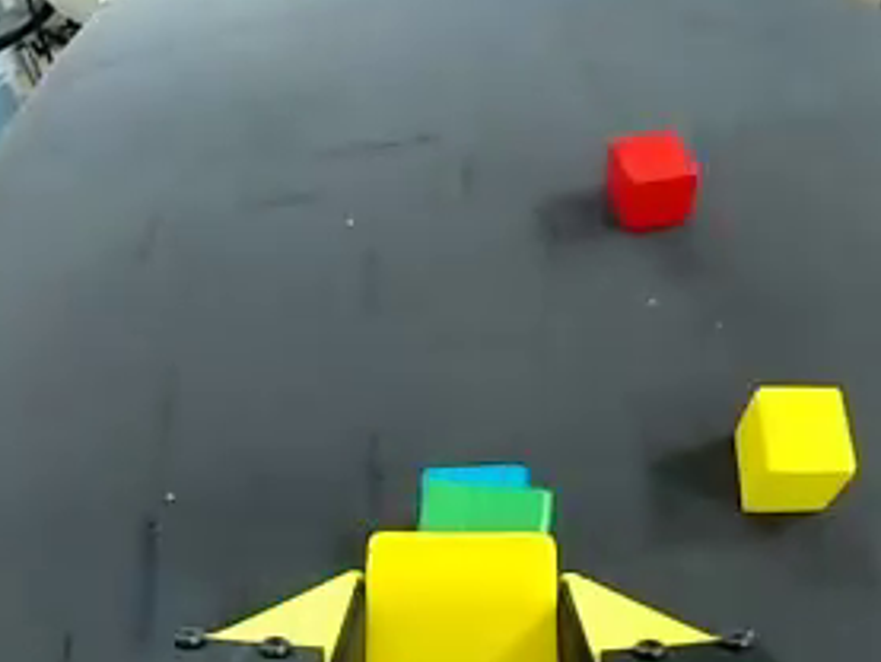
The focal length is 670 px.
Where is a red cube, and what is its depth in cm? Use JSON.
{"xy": [653, 173], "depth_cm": 26.2}
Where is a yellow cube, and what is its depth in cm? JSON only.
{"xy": [462, 603], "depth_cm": 9.8}
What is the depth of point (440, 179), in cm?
31.6
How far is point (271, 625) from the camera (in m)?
0.086
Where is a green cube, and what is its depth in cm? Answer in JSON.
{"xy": [453, 507], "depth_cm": 15.2}
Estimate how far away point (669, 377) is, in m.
0.238
